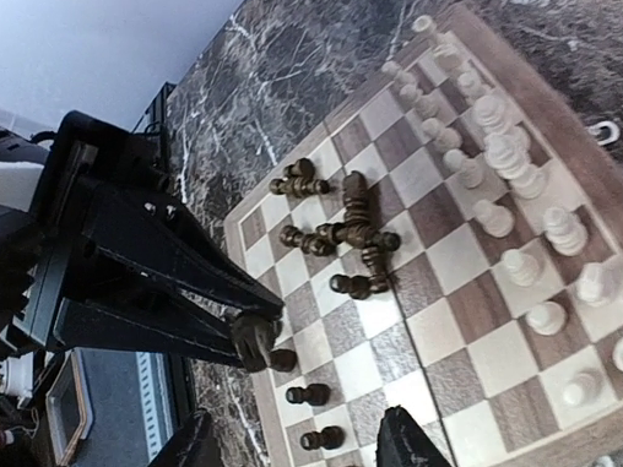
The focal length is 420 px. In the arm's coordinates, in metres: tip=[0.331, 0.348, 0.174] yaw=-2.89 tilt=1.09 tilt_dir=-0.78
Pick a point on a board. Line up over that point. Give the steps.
Board: pixel (443, 346)
Spot straight below the gripper: (488, 397)
Error right in the picture ~ -0.024 m
Error up in the picture ~ 0.030 m
Picture right, in the arm's axes = (cos(yaw), sin(yaw)) = (cos(-2.89), sin(-2.89)) = (-0.969, -0.249)
Picture up, in the arm's axes = (-sin(yaw), cos(yaw)) = (0.249, -0.969)
Move = error right * picture right + error up * picture up = -0.024 * (-0.969, -0.249) + 0.030 * (0.249, -0.969) = (0.031, -0.023) m
Target = tip + move = (0.331, 0.348) + (0.031, -0.023) = (0.362, 0.325) m
Distance to move = sqrt(0.031**2 + (-0.023)**2) = 0.039 m
Lined up to begin with (within 0.02 m)? 0.039 >= 0.02, so no
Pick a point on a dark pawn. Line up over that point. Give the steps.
Dark pawn: pixel (314, 395)
Spot straight below the gripper: (488, 397)
Error right in the picture ~ -0.112 m
Error up in the picture ~ 0.006 m
Picture right, in the arm's axes = (cos(yaw), sin(yaw)) = (cos(-2.89), sin(-2.89)) = (-0.969, -0.249)
Picture up, in the arm's axes = (-sin(yaw), cos(yaw)) = (0.249, -0.969)
Move = error right * picture right + error up * picture up = -0.112 * (-0.969, -0.249) + 0.006 * (0.249, -0.969) = (0.110, 0.022) m
Target = tip + move = (0.331, 0.348) + (0.110, 0.022) = (0.441, 0.370) m
Distance to move = sqrt(0.110**2 + 0.022**2) = 0.112 m
Lined up to begin with (within 0.02 m)? 0.112 >= 0.02, so no
